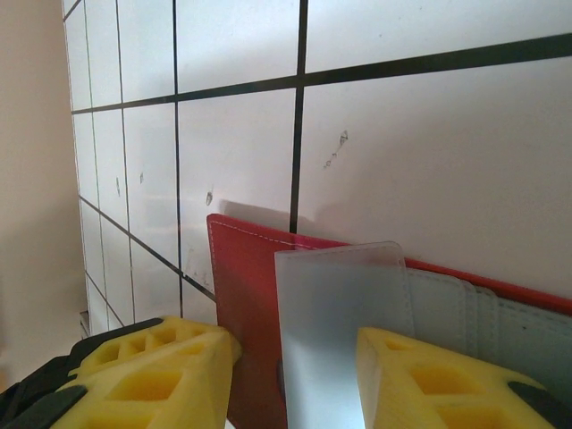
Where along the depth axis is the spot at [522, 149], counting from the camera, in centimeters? About 7.0 cm
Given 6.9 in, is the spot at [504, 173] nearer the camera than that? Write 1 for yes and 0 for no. 1
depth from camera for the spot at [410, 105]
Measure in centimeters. About 8.7 cm
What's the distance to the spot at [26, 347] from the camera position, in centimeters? About 49.8 cm
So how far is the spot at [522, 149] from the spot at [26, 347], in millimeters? About 629 mm
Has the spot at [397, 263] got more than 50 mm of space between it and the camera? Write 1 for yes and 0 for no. 1
